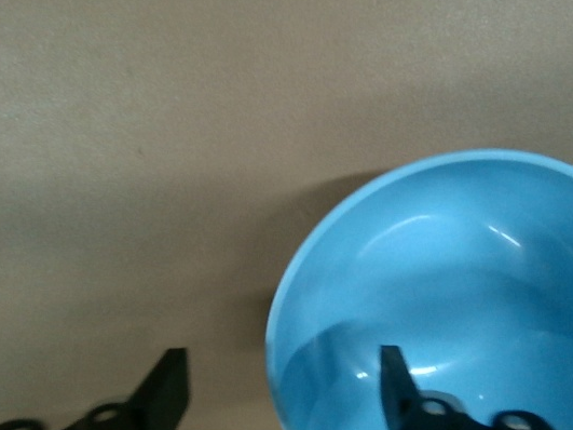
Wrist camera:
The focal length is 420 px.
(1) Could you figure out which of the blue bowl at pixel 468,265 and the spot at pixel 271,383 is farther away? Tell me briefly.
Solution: The blue bowl at pixel 468,265.
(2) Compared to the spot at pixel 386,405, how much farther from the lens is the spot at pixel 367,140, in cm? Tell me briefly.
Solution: 3.2 cm more distance.
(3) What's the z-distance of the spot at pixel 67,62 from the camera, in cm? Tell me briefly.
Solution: Approximately 16.7 cm.
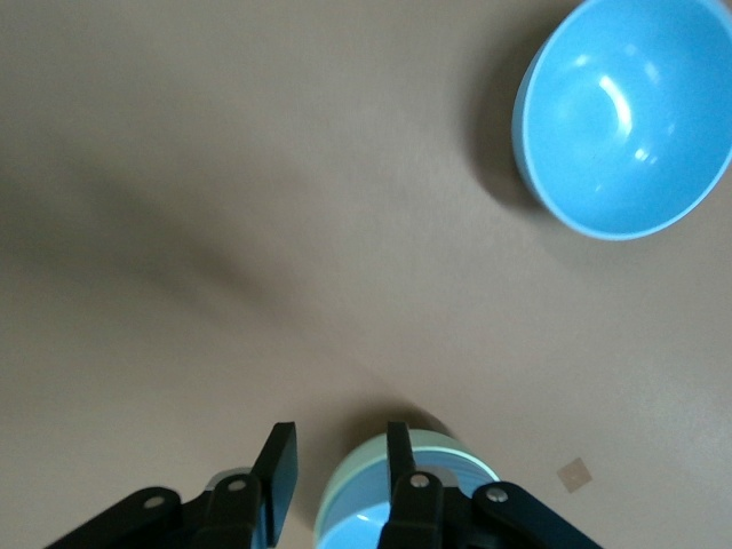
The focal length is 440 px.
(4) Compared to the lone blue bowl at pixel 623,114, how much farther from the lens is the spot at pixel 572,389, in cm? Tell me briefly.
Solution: 6.3 cm more distance.
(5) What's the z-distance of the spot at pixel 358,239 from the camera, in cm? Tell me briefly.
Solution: Approximately 29.1 cm.
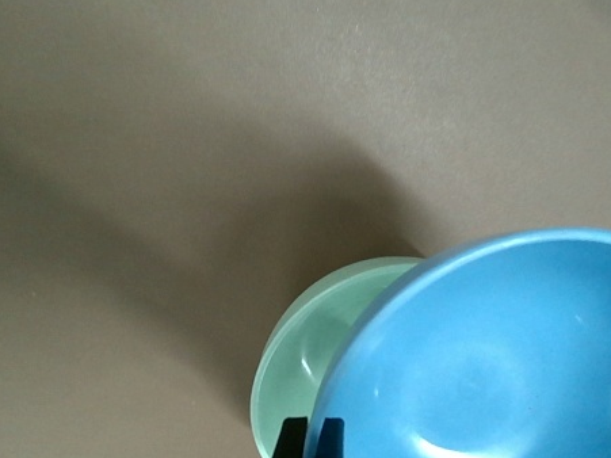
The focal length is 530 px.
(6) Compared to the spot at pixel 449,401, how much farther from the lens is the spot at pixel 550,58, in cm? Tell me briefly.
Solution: 6.3 cm more distance.
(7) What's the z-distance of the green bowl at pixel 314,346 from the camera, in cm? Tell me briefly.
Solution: Approximately 25.6 cm.
